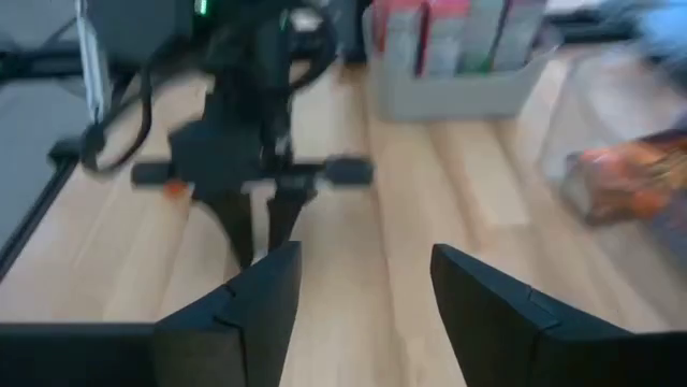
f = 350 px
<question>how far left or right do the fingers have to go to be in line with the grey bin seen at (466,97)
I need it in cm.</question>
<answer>Right 12.9 cm.</answer>
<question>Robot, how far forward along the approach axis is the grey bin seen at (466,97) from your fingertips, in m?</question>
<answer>Approx. 0.306 m.</answer>
